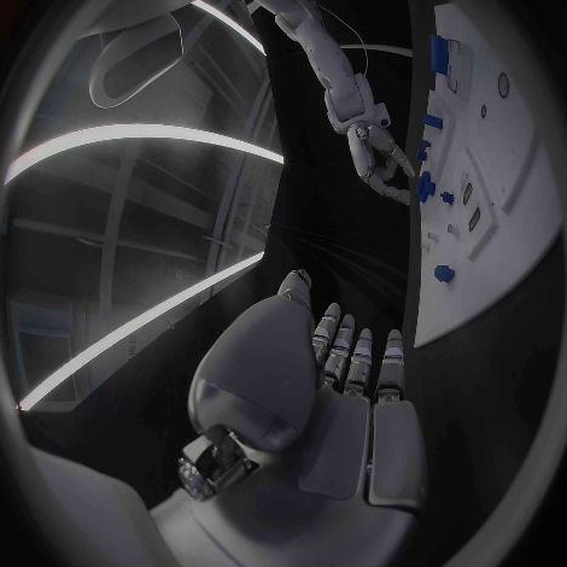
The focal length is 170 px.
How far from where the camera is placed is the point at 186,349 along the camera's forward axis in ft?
2.586

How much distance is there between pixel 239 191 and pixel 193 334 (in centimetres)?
213.5

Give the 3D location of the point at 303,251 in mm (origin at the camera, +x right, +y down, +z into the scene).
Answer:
(157, -202, 1296)

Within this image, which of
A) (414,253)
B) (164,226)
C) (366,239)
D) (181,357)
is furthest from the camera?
(164,226)

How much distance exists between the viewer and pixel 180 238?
192.7 cm

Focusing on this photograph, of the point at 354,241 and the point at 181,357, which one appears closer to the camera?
the point at 181,357

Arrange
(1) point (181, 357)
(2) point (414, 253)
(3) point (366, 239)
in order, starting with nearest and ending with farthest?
(2) point (414, 253) → (1) point (181, 357) → (3) point (366, 239)

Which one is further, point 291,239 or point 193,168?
point 193,168

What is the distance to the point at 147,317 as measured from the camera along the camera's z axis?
1.121m

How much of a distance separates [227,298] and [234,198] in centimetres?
177.2

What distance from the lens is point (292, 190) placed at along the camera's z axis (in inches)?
58.10

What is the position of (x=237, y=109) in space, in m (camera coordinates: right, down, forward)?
(-0.738, -2.218, 2.015)

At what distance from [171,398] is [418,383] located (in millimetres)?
866

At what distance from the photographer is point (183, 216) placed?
1895mm

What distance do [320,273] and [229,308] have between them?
2.165ft

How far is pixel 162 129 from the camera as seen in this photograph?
0.902 metres

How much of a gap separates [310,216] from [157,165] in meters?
1.859

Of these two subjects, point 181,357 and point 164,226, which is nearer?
point 181,357

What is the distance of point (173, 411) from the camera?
550 mm

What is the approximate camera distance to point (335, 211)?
1238 mm

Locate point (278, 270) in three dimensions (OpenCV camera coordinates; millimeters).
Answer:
(-44, -83, 1353)

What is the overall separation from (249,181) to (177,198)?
1219 millimetres

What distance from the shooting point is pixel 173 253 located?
6.200 feet
